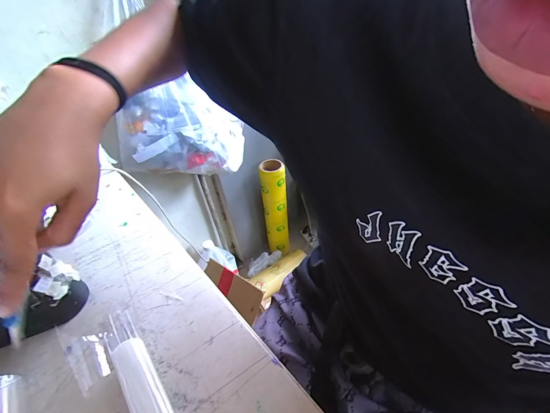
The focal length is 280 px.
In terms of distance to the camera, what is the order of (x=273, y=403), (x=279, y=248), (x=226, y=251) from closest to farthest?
(x=273, y=403)
(x=226, y=251)
(x=279, y=248)

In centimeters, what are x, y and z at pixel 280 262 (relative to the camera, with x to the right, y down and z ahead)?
(2.3, 23.1, 114.4)

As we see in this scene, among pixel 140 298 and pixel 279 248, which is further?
pixel 279 248

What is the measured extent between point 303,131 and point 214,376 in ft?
0.86

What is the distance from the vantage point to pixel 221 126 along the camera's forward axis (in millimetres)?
732

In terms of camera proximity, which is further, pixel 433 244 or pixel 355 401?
pixel 355 401

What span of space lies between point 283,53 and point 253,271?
101.8cm

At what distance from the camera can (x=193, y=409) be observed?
0.25 meters

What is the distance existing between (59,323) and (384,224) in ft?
1.22

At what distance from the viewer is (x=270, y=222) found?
115.5cm

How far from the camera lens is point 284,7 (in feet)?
0.71

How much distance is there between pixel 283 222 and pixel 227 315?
861 millimetres

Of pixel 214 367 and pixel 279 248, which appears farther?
pixel 279 248

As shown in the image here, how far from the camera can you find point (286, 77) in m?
0.26

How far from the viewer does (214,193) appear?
1.04m

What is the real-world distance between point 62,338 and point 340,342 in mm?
342

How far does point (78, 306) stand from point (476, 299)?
0.41 m

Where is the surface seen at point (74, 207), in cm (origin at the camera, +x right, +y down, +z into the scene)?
(-15.6, 0.1, 21.7)

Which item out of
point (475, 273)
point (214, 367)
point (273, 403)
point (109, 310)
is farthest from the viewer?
point (109, 310)

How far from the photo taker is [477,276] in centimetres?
17.2

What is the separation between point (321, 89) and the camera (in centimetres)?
26.3

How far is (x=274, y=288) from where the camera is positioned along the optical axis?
1.08m

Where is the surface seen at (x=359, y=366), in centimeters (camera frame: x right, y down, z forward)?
(11.4, 21.5, 37.4)
